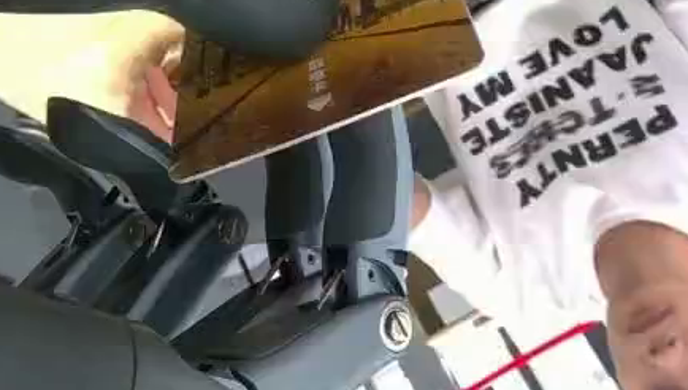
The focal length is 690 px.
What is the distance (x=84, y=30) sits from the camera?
522 mm

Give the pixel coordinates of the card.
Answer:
[393, 51]

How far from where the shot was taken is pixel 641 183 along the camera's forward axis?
2.770 feet

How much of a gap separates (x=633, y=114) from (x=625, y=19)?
0.402ft

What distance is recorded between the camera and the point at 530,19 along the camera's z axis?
92.9 centimetres

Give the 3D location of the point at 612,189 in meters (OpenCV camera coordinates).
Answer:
(0.335, -0.007, 0.858)

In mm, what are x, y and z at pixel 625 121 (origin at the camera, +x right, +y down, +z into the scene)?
(351, -92, 859)

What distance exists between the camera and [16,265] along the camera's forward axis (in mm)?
1209

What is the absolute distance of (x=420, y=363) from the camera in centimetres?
346.1

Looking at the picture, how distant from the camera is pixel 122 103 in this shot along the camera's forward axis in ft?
2.033

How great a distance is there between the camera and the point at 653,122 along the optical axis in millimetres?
844

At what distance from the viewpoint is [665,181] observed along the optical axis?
32.76 inches
